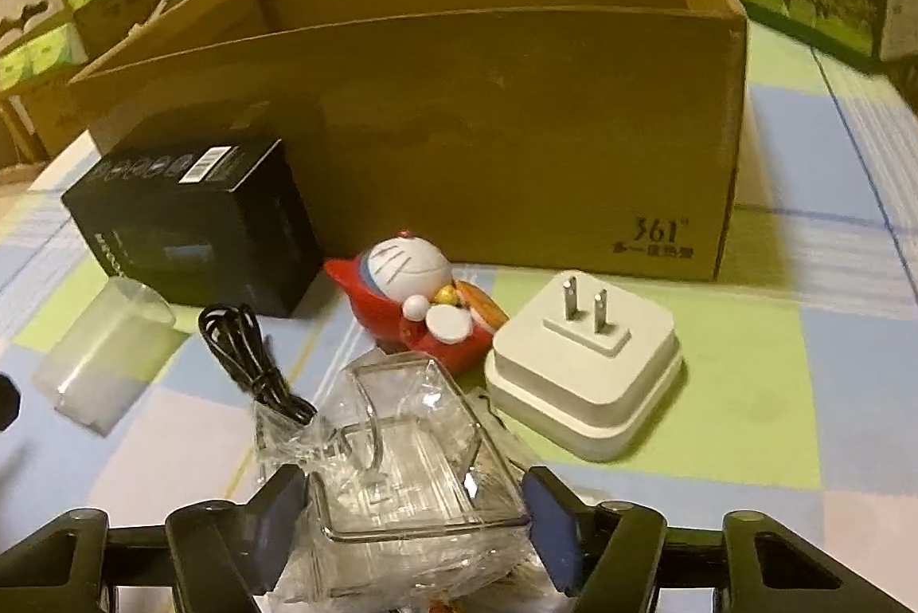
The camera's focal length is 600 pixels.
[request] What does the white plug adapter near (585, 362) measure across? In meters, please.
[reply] It's about 0.063 m across.
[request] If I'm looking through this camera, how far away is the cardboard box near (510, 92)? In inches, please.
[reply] It's about 8.4 in away.
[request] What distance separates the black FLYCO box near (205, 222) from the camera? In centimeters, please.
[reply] I'd say 25.5 cm.
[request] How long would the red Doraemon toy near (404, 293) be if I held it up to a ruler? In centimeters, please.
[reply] About 6.5 cm, I think.
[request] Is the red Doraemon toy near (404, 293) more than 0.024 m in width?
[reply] Yes
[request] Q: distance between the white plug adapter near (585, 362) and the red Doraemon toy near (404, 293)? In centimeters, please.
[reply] Roughly 7.5 cm.
